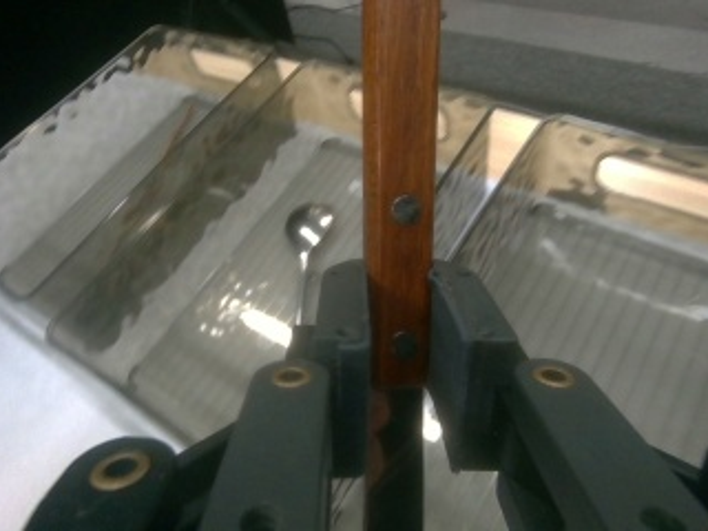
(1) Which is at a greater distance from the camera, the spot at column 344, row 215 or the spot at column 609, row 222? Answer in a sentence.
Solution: Looking at the spot at column 344, row 215 and the spot at column 609, row 222, the one further back is the spot at column 344, row 215.
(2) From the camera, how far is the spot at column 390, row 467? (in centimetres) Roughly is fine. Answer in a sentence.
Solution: The distance between the lens and the spot at column 390, row 467 is 9 cm.
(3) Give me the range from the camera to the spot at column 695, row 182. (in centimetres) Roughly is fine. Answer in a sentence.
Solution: Judging by eye, the spot at column 695, row 182 is 26 cm from the camera.
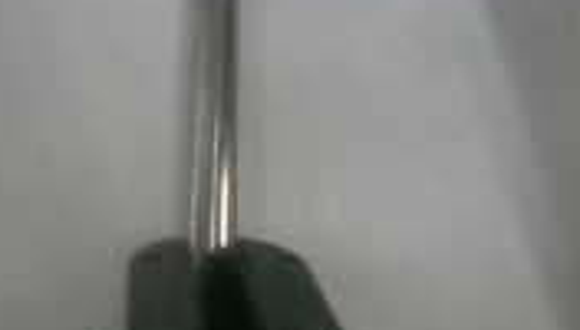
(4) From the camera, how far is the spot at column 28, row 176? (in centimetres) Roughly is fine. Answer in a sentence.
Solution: The distance between the lens and the spot at column 28, row 176 is 11 cm.
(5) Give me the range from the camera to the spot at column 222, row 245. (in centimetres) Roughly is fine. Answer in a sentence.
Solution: Judging by eye, the spot at column 222, row 245 is 11 cm from the camera.
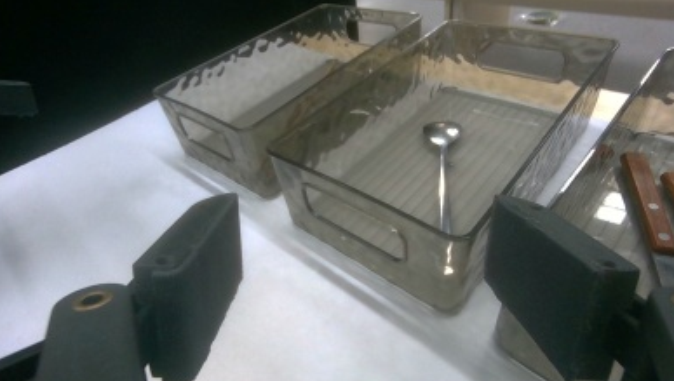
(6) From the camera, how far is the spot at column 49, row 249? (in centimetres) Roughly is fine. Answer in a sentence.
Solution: The distance between the lens and the spot at column 49, row 249 is 33 cm.
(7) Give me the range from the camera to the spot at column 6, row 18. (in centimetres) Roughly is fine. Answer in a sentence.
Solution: Judging by eye, the spot at column 6, row 18 is 44 cm from the camera.
